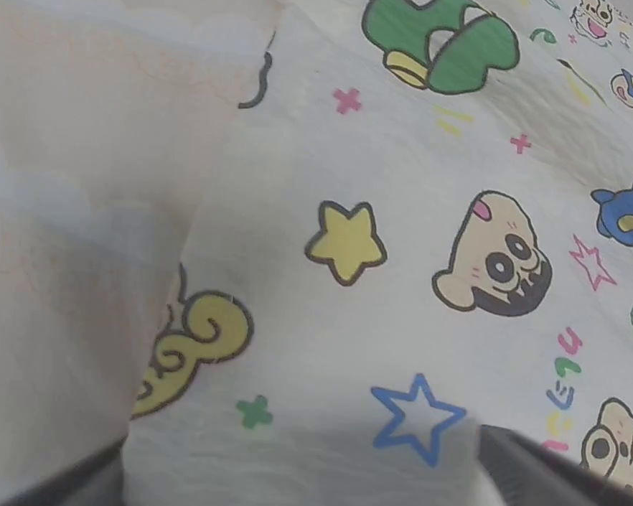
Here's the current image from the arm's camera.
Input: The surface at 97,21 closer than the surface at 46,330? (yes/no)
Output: No.
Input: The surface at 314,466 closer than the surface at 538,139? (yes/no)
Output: Yes.
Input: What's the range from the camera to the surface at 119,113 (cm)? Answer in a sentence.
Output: The camera sees the surface at 119,113 at a depth of 10.3 centimetres.
